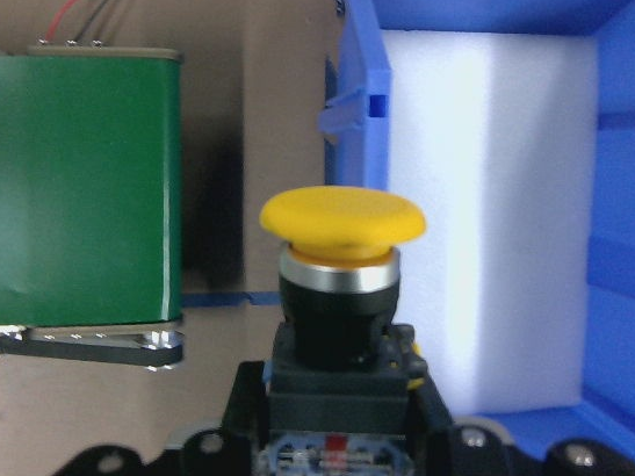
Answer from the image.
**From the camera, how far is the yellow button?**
13.2 cm

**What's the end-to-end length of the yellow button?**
4.3 cm

